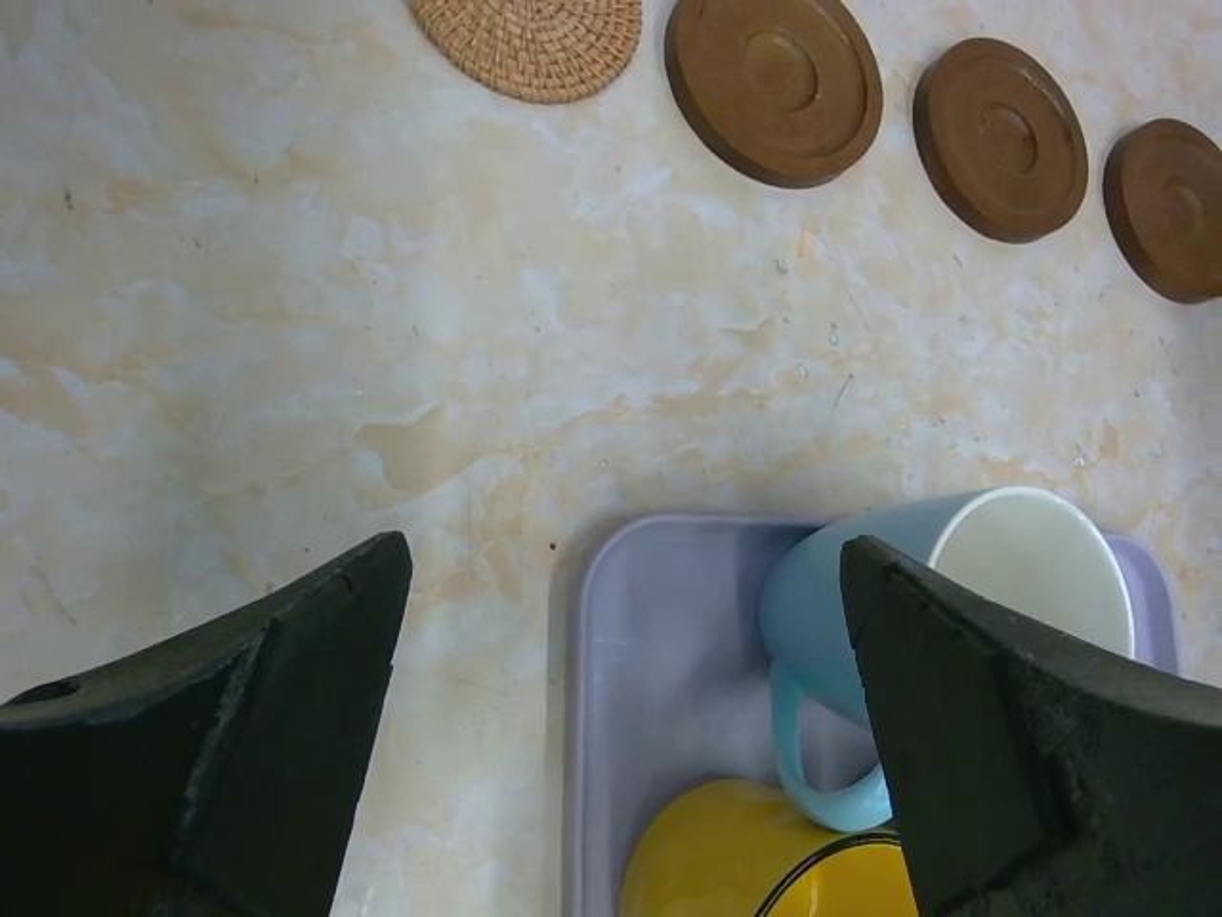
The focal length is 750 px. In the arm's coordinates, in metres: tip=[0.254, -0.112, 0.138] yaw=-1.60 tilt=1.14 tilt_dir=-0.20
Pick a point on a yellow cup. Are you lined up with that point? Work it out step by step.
Yellow cup: at (728, 851)
Where the gripper would land, going straight down: (507, 592)
Gap right in the image ≈ 0.056 m
Gap up in the image ≈ -0.076 m
Image right, in the arm's axes = (cos(yaw), sin(yaw)) = (cos(-1.60), sin(-1.60)) = (-0.029, -1.000)
Image up, in the arm's axes = (-sin(yaw), cos(yaw)) = (1.000, -0.029)
Move = gap right × image right + gap up × image up = 0.056 × (-0.029, -1.000) + (-0.076) × (1.000, -0.029) = (-0.078, -0.054) m
Target = tip + move = (0.254, -0.112) + (-0.078, -0.054) = (0.176, -0.166) m
Length of the move = √((-0.078)² + (-0.054)²) = 0.095 m
Lined up (within 0.02 m)? 0.095 ≥ 0.02, so no
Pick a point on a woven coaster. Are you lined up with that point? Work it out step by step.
Woven coaster: at (531, 48)
Where the gripper would land, going straight down: (507, 592)
Gap right in the image ≈ -0.001 m
Gap up in the image ≈ 0.213 m
Image right, in the arm's axes = (cos(yaw), sin(yaw)) = (cos(-1.60), sin(-1.60)) = (-0.029, -1.000)
Image up, in the arm's axes = (-sin(yaw), cos(yaw)) = (1.000, -0.029)
Move = gap right × image right + gap up × image up = -0.001 × (-0.029, -1.000) + 0.213 × (1.000, -0.029) = (0.213, -0.005) m
Target = tip + move = (0.254, -0.112) + (0.213, -0.005) = (0.467, -0.117) m
Length of the move = √(0.213² + (-0.005)²) = 0.213 m
Lined up (within 0.02 m)? 0.213 ≥ 0.02, so no
